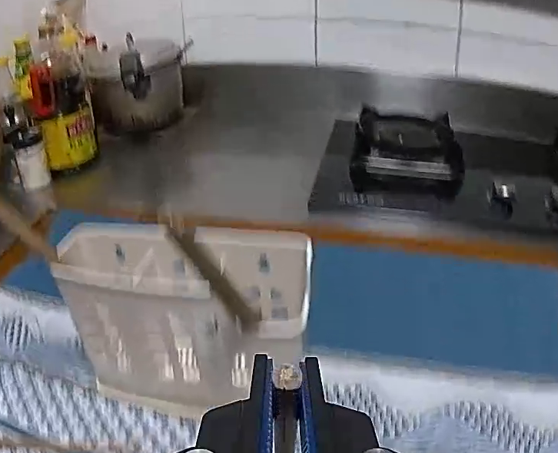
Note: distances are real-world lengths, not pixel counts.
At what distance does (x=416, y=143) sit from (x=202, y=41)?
0.60 m

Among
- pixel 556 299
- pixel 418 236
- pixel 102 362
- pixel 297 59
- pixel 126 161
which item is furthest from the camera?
pixel 297 59

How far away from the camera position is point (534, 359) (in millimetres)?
407

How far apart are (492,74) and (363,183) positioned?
0.49 metres

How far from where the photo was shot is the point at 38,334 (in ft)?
1.51

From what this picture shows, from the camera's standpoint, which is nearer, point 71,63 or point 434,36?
point 71,63

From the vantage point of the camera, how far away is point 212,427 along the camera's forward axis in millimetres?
92

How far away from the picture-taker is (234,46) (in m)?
1.09

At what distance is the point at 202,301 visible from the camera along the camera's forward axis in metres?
0.31

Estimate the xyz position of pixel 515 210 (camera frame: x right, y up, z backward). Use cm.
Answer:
(38.9, 3.0, -71.3)

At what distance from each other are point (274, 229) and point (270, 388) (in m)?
0.54

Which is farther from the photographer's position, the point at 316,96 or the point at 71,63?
the point at 316,96

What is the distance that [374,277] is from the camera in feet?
1.69

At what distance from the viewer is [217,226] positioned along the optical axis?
669mm

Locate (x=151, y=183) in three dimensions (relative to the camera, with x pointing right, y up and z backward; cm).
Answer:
(-22.5, 7.8, -81.7)

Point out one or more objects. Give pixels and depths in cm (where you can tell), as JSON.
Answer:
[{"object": "pot", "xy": [138, 84], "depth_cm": 84.3}, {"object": "chopstick", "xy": [284, 377]}, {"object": "gas hob", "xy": [496, 183], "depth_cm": 72.6}]

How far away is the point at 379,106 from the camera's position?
1.07 meters

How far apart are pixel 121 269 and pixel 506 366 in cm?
36.6
